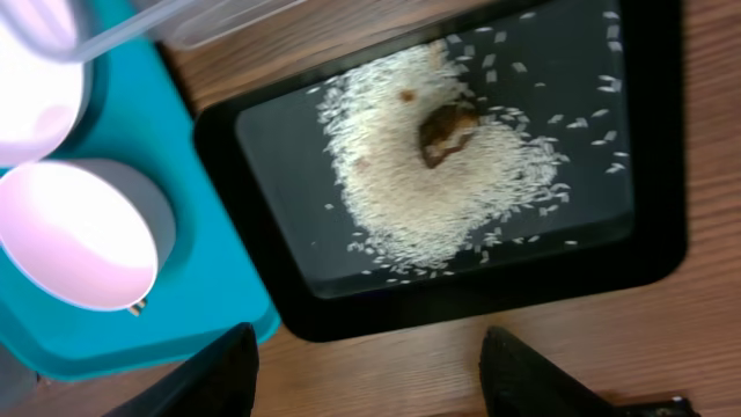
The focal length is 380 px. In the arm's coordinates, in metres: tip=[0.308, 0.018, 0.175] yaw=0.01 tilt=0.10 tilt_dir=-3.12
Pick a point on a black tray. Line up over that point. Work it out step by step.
Black tray: at (261, 139)
Spot straight below the gripper: (395, 150)
Offset right in the picture ≈ -0.094 m
Offset up in the picture ≈ 0.004 m
Picture right, in the arm's axes = (cos(yaw), sin(yaw)) = (cos(0.01), sin(0.01)) = (1.000, 0.010)
Picture up, in the arm's axes = (-sin(yaw), cos(yaw)) = (-0.010, 1.000)
Move = offset right × picture right + offset up × picture up = -0.094 × (1.000, 0.010) + 0.004 × (-0.010, 1.000) = (-0.094, 0.003) m
New position = tip + move = (0.308, 0.018) + (-0.094, 0.003) = (0.214, 0.021) m
Length of the move = √((-0.094)² + 0.003²) = 0.094 m
Lined up before moving (within 0.02 m)? 0.094 ≥ 0.02, so no
